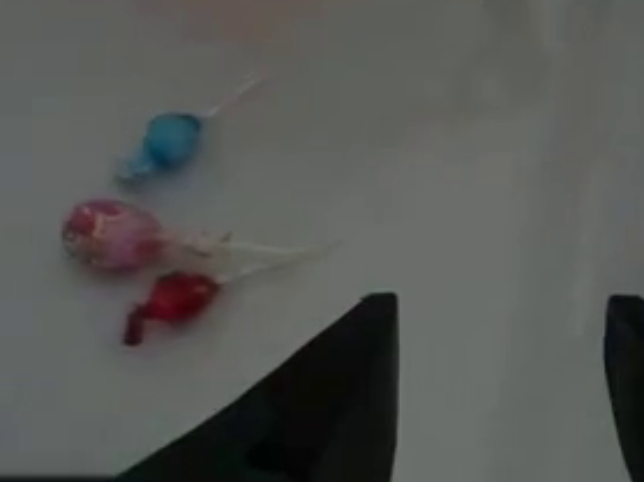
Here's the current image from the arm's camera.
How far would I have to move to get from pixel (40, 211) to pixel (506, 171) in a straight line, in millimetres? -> 201 mm.
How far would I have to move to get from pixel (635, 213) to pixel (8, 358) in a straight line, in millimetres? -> 273 mm.
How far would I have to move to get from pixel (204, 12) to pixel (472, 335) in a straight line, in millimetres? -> 204 mm.
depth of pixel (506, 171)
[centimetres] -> 34.7 cm.
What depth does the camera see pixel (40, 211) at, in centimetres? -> 31.8 cm.
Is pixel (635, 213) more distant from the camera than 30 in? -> No.
